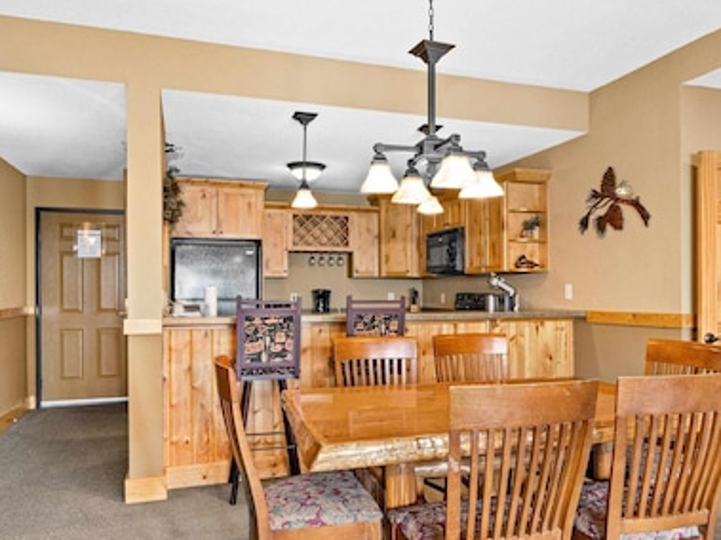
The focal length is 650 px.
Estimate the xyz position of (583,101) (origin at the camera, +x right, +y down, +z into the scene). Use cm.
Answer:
(161, -121, 464)

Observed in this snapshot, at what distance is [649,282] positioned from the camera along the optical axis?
13.4 feet

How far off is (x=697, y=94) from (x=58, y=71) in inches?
145

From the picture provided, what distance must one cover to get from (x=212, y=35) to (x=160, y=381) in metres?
1.95

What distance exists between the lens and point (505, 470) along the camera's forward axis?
1.64 meters

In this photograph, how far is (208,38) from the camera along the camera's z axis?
3.75m

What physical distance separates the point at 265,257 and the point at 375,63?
2982mm

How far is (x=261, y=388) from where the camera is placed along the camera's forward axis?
4.01 meters

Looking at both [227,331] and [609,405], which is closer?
[609,405]

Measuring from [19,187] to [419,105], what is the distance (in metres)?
4.02

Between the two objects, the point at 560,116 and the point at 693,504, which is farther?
the point at 560,116

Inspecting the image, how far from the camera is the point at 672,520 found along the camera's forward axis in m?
1.87

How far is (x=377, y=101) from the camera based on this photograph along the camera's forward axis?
13.5 ft

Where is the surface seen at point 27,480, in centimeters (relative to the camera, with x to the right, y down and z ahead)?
(-203, 129, 402)

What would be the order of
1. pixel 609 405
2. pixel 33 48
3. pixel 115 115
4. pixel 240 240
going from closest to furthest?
pixel 609 405, pixel 33 48, pixel 115 115, pixel 240 240

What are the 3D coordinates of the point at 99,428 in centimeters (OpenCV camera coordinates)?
(-215, 132, 543)

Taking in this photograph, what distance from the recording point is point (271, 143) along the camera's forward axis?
5032mm

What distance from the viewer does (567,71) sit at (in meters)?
4.24

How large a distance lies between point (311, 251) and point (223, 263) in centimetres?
102

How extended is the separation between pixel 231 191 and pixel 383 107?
257 cm

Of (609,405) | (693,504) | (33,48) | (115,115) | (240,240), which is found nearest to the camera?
(693,504)

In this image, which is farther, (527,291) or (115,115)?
(527,291)

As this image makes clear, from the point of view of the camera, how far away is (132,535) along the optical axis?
3.08 m
